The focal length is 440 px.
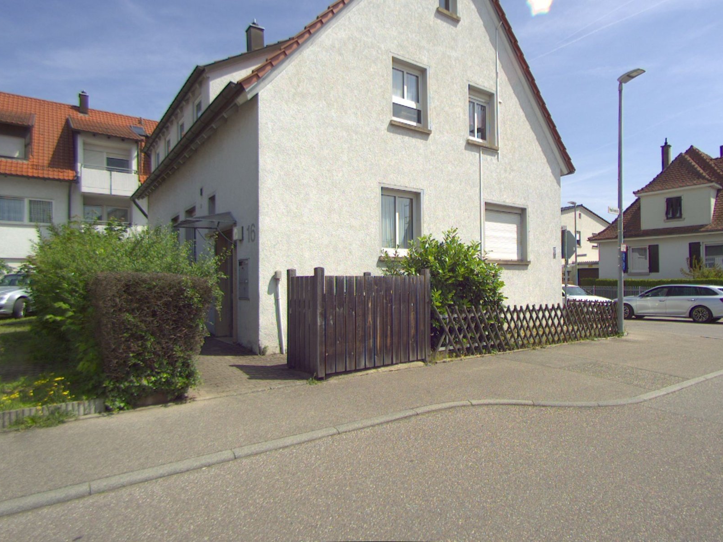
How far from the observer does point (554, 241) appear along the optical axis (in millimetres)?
12606

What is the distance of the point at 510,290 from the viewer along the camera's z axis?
11.4 metres

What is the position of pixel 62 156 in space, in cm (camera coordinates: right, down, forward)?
(-1527, -563, 2356)

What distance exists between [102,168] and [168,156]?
13.9 m

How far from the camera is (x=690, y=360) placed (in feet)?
25.0

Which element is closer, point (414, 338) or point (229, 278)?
point (414, 338)

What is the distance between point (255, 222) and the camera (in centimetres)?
763

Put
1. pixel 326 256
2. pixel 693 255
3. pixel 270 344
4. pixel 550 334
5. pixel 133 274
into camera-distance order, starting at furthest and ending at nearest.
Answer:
pixel 693 255
pixel 550 334
pixel 326 256
pixel 270 344
pixel 133 274

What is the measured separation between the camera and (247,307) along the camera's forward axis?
795 cm

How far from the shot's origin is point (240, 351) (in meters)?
7.80

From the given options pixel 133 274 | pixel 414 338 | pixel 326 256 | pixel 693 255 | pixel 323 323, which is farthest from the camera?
pixel 693 255

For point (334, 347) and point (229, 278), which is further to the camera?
point (229, 278)

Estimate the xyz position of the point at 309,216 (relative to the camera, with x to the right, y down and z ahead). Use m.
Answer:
(-0.94, -0.95, 8.17)

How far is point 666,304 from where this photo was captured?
17.1 m

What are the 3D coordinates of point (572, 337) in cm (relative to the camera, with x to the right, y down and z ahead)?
(472, 142, 974)

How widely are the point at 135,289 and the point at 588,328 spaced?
32.9 feet

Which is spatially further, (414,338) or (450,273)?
(450,273)

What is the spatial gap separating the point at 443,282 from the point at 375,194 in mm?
2308

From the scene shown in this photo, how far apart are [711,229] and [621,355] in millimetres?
22872

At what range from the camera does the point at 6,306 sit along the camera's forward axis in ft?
45.7

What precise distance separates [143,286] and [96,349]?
0.75m

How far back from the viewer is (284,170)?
794cm

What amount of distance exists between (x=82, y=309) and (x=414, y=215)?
6533 millimetres
